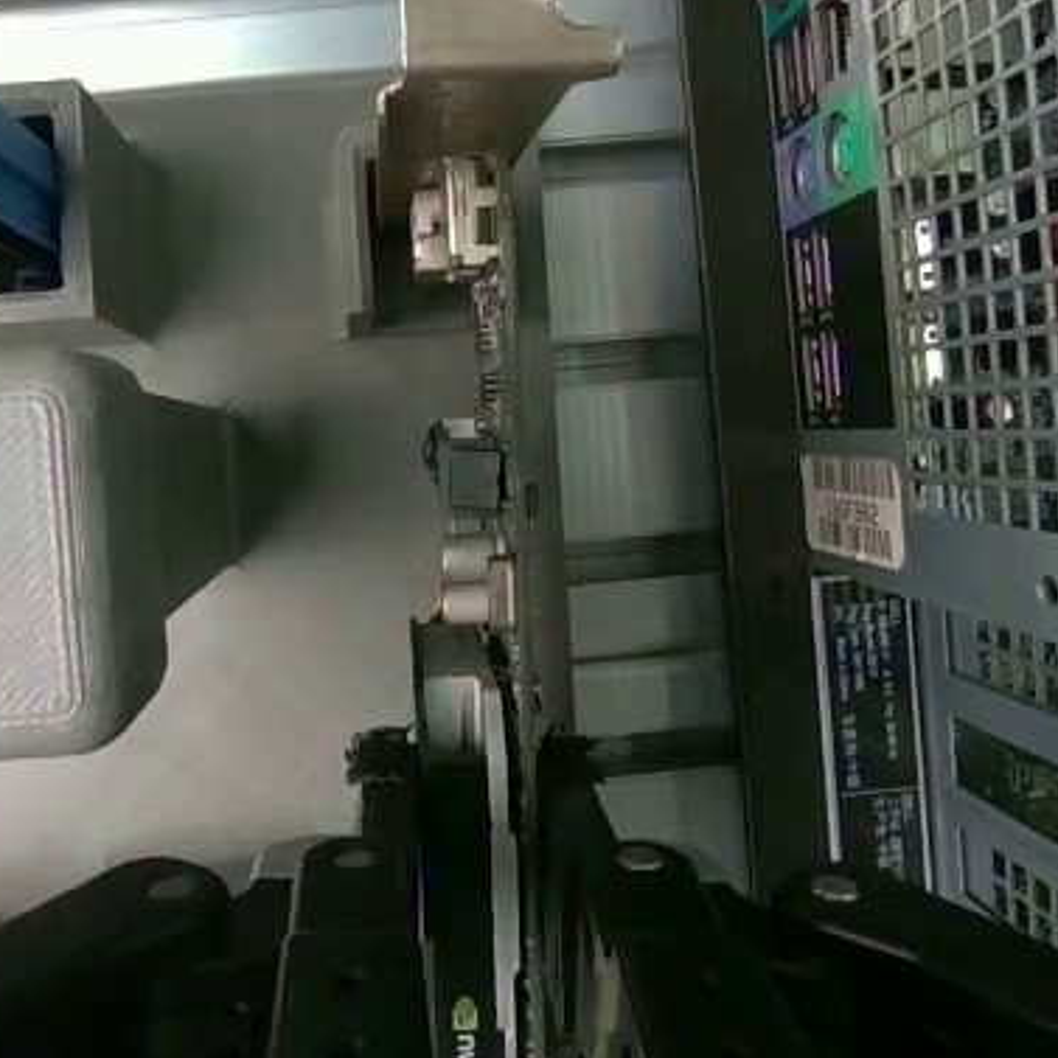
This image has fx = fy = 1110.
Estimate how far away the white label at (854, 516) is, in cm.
18.7
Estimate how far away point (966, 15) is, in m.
0.140
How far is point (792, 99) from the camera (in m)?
0.194
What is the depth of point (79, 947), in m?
0.091
